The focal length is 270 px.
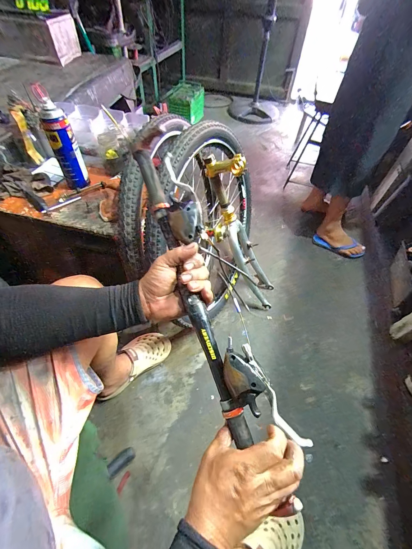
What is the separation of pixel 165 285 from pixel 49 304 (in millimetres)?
185

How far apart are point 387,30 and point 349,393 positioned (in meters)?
1.18

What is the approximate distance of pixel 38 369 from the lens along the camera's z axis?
440 mm

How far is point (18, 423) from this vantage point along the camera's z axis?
0.41 m

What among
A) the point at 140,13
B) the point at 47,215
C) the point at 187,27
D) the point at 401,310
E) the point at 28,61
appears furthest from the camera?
the point at 187,27

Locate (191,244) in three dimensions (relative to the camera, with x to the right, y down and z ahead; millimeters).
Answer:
(-22, -47, 413)

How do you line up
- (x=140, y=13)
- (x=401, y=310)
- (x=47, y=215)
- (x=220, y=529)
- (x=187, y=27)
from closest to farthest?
(x=220, y=529)
(x=47, y=215)
(x=401, y=310)
(x=140, y=13)
(x=187, y=27)

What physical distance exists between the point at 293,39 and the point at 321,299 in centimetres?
203.1

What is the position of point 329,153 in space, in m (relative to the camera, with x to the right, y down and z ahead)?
(0.555, -0.543, 1.197)

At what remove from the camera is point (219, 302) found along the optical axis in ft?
3.49

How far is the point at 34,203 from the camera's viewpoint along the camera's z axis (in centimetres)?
73.9

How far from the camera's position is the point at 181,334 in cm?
103.5

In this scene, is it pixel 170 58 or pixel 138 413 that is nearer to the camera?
pixel 138 413

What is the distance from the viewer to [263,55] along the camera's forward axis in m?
2.03

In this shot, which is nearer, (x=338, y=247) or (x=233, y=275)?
(x=233, y=275)

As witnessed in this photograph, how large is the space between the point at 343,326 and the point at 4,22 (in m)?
1.94

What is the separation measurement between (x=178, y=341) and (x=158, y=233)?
523 mm

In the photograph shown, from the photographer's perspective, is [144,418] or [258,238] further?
[258,238]

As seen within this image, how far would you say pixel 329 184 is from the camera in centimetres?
124.4

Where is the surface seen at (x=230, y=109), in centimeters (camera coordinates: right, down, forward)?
(21.6, -147.3, 237.9)

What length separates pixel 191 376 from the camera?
0.96m

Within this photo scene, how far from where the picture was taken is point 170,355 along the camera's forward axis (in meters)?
0.99

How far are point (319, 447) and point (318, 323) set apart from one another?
1.445 ft
